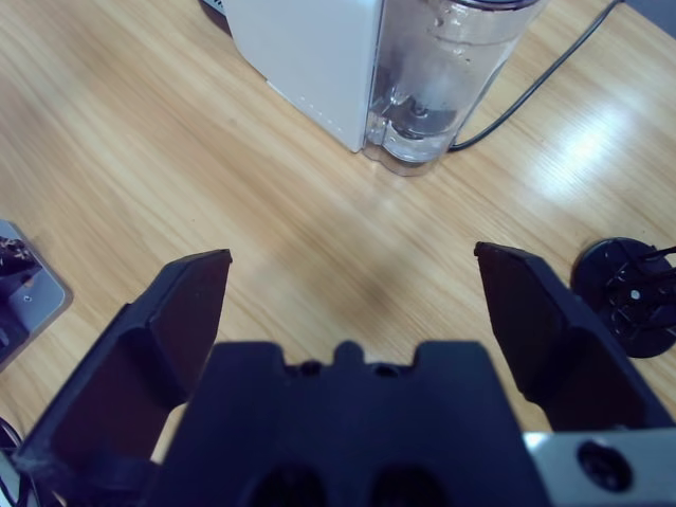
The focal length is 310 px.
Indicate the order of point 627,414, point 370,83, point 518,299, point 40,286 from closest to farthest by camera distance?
point 627,414 < point 518,299 < point 370,83 < point 40,286

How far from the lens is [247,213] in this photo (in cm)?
29.7

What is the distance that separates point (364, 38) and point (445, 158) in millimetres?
155

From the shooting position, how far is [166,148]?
1.034 feet

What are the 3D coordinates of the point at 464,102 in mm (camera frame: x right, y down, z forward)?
(89, -106, 223)

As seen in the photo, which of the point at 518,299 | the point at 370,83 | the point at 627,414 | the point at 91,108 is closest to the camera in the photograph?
the point at 627,414

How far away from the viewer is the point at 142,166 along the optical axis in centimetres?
30.9

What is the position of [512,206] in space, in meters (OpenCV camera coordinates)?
(0.171, -0.046, 0.305)

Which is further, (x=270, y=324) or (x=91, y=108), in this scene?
(x=91, y=108)

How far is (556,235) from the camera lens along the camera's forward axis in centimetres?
29.7

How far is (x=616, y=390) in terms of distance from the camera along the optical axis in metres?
0.060

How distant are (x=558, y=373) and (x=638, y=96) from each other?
1.483 feet

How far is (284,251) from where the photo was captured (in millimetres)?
287

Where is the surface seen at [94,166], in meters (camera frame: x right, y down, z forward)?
(-0.232, -0.083, 0.308)

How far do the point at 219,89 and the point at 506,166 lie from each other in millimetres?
305

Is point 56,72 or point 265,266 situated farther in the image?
point 56,72

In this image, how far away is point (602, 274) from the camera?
0.279 metres

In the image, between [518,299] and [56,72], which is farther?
[56,72]

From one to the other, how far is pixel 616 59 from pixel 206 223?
1.645 ft

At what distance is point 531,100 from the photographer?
0.342 m

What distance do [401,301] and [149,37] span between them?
0.391m

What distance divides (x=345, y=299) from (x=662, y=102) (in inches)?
17.21

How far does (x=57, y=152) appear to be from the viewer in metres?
0.312
